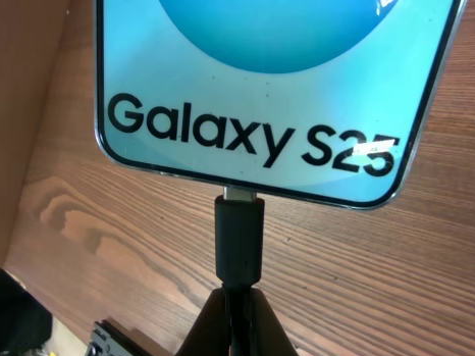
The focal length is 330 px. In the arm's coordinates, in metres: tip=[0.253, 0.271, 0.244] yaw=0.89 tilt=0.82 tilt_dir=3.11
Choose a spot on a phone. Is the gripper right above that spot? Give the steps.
Phone: pixel (265, 95)
Where the gripper would land: (390, 266)
Error right in the picture ≈ 0.025 m (measured parallel to the ground, though from here the point appears left of the landing spot)
Error up in the picture ≈ 0.045 m
Picture right, in the arm's axes = (cos(yaw), sin(yaw)) = (cos(0.89), sin(0.89)) = (0.629, 0.777)
Picture up, in the arm's axes = (-sin(yaw), cos(yaw)) = (-0.777, 0.629)
Move = error right × picture right + error up × picture up = 0.025 × (0.629, 0.777) + 0.045 × (-0.777, 0.629) = (-0.019, 0.048) m
New position = tip + move = (0.253, 0.271) + (-0.019, 0.048) = (0.234, 0.319) m
Length of the move = √((-0.019)² + 0.048²) = 0.052 m
Lined up (within 0.02 m)? 0.052 ≥ 0.02, so no
